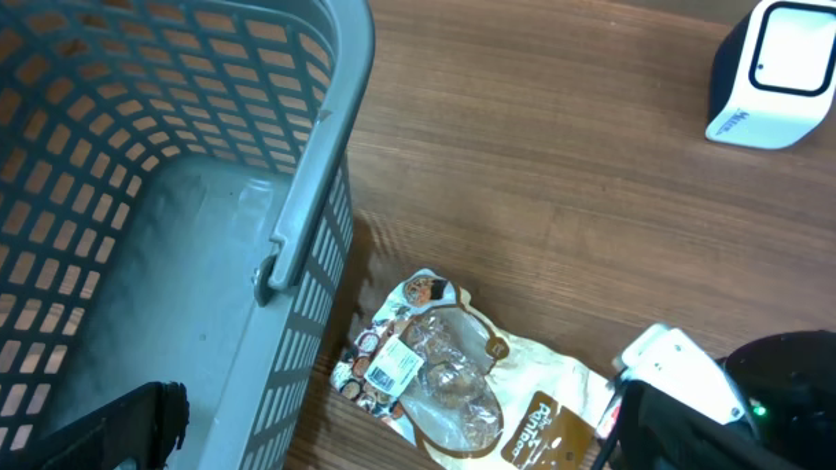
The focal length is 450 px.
(1) Would at least one of these be false in the camera view: 'the snack pouch is right of the gripper', 'the gripper is left of the snack pouch'? Answer in JSON.
Solution: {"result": "no"}
(2) In photo terms, if a rope tied to the basket near (157, 112) is pulled rightwards, does the basket near (157, 112) move toward the centre or away from the centre? Answer in JSON.
Solution: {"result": "toward the centre"}
